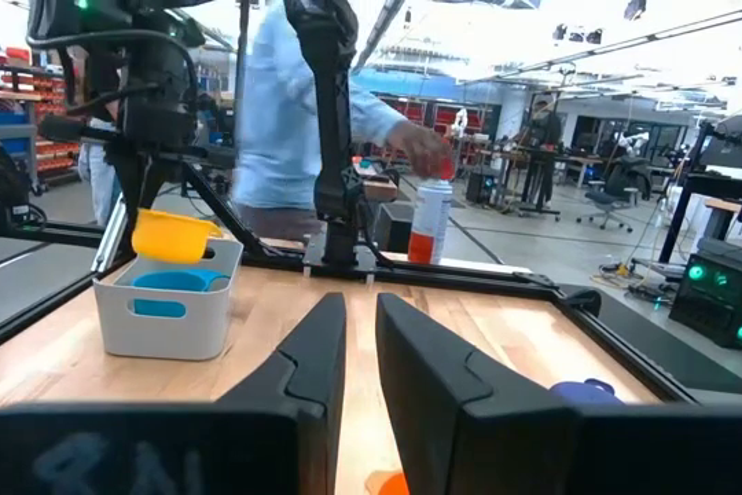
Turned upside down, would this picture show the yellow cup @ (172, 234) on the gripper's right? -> yes
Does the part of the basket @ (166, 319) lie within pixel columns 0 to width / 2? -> yes
